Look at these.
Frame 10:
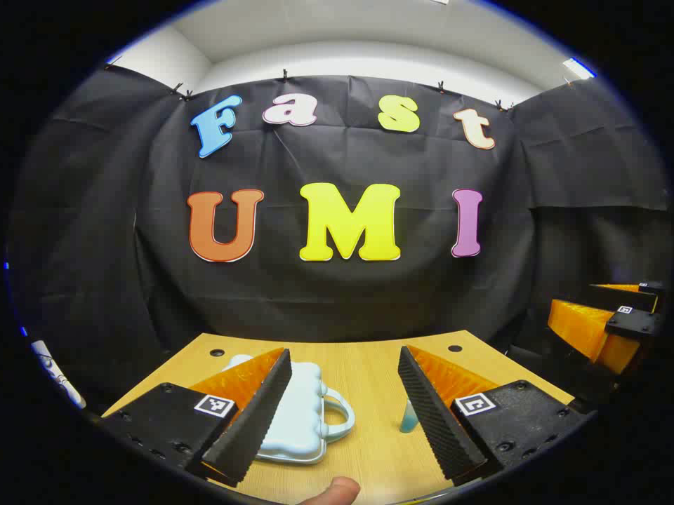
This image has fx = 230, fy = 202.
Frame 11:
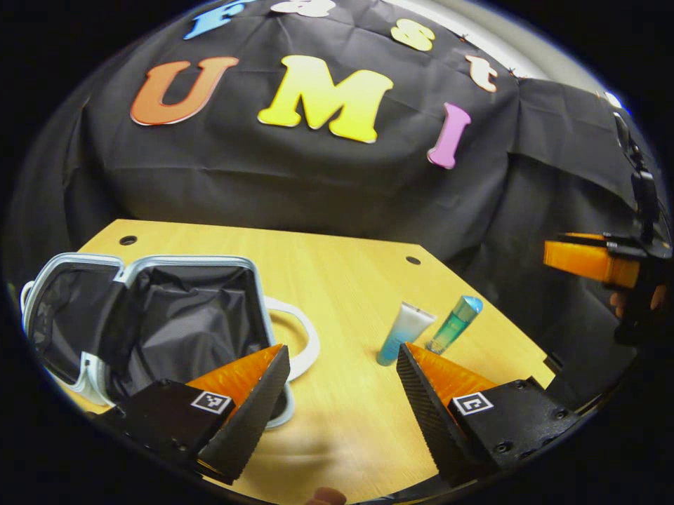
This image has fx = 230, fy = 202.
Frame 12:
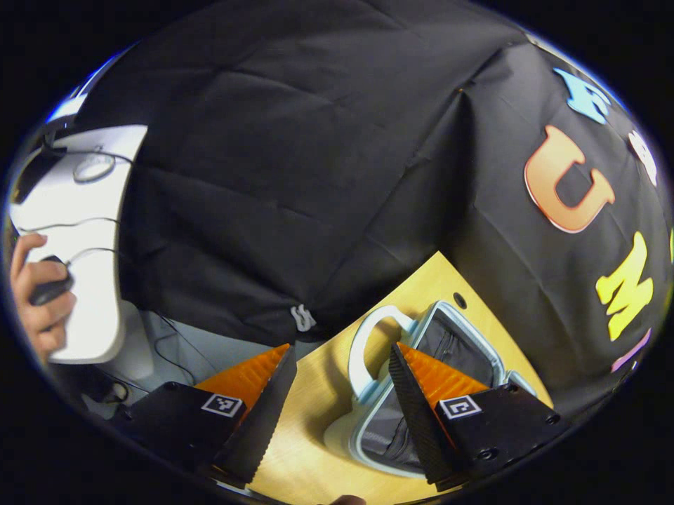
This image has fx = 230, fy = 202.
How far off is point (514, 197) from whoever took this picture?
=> around 46.4 cm
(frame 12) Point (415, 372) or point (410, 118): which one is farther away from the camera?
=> point (410, 118)
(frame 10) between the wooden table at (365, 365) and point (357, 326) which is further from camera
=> point (357, 326)
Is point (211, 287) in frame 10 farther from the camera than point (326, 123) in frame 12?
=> yes
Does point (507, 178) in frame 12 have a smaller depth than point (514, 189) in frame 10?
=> yes
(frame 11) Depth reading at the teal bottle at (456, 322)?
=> around 28.6 cm
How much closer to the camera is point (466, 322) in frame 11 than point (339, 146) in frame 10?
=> 47.2 cm
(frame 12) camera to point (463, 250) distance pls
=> around 59.7 cm
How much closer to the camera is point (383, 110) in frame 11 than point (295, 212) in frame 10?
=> 19.5 cm
